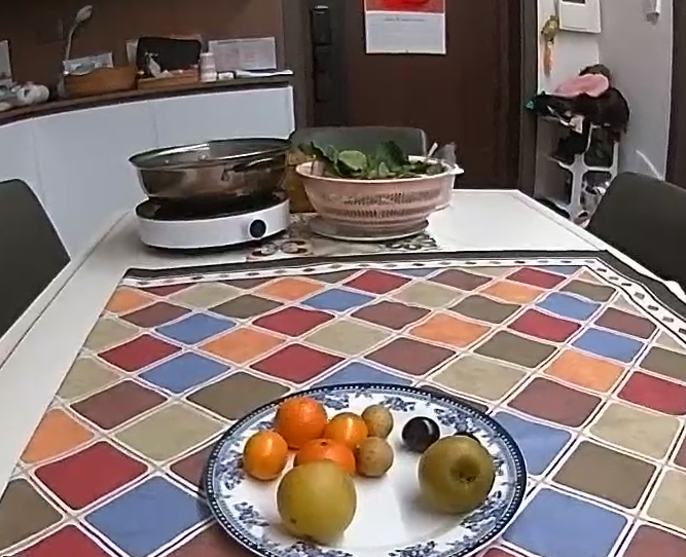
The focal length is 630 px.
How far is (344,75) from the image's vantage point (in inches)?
98.28

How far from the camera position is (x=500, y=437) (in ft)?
1.450

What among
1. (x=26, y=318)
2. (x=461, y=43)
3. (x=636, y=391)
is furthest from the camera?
(x=461, y=43)

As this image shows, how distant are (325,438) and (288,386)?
119 mm

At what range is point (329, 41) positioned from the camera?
2.446m

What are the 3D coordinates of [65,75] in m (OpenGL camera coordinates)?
(-0.981, 0.771, -2.064)

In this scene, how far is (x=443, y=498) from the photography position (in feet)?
1.206

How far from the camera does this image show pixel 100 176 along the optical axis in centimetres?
204.0

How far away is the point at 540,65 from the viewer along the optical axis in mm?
2384

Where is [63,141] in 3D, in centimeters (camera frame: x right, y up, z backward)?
(-93.5, 49.6, -197.9)

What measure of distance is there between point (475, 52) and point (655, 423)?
91.52 inches

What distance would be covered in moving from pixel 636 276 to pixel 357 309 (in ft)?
1.383

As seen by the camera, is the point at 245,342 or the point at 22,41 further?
the point at 22,41

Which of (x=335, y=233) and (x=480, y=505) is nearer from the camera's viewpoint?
(x=480, y=505)

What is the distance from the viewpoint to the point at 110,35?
2144 millimetres

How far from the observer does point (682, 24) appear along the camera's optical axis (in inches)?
69.34

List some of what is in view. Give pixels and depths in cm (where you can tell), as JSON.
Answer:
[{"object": "dark plum", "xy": [422, 432]}, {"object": "pan", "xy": [209, 168], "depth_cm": 90.8}, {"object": "cooker", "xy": [214, 224], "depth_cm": 91.4}, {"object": "plate", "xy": [461, 545], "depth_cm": 33.8}]

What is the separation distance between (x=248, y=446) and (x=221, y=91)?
180.8 cm
